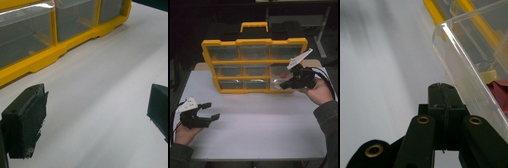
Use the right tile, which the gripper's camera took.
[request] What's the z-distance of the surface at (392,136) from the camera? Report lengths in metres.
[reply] 0.265
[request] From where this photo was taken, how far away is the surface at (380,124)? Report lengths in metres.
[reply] 0.275
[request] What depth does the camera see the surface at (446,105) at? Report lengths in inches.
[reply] 3.3
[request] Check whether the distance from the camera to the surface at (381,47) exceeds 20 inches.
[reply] Nope
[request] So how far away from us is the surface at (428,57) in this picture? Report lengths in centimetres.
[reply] 32.5
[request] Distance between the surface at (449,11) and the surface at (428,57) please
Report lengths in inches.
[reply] 3.9
